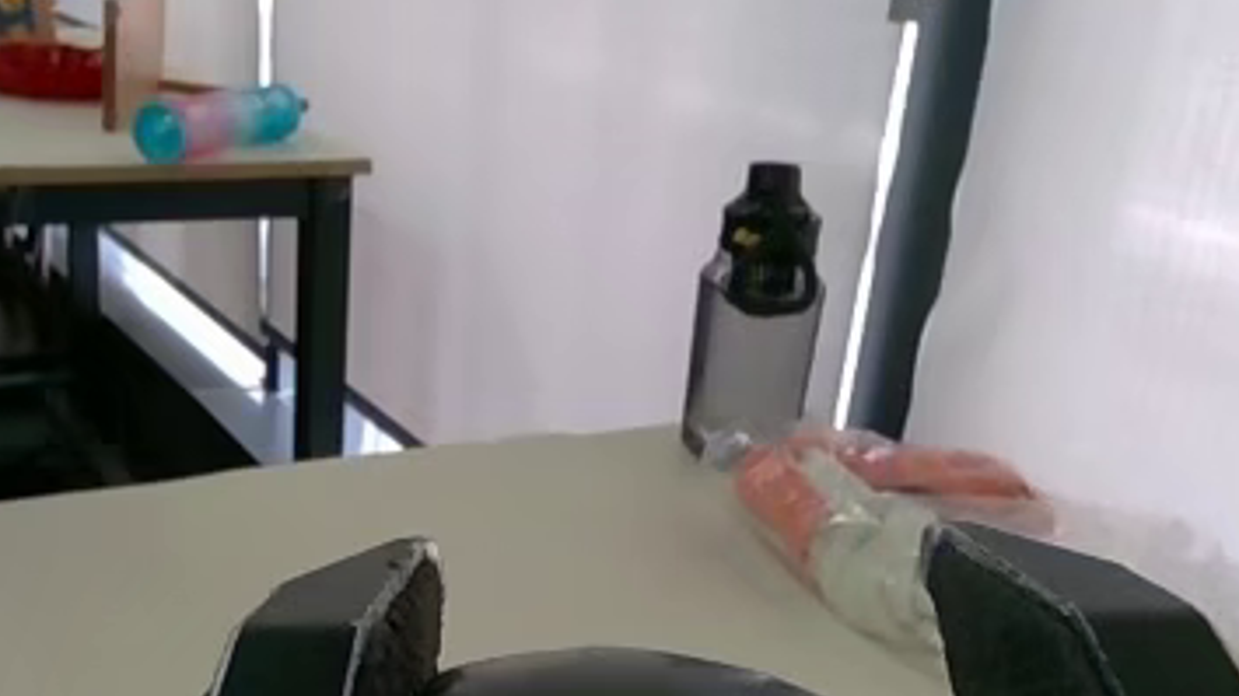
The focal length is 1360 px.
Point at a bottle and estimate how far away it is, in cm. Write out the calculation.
Pixel: (754, 334)
Edge pixels: (745, 427), (775, 166)
Apparent size = √((775 - 745)² + (427 - 166)²) = 263 px
Real size ≈ 18.3 cm
Depth = focal length × real size / apparent size = 1360 × 18.3 / 263 = 94.6 cm
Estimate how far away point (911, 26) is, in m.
1.089
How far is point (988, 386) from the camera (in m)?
1.093
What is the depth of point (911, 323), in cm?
114.3
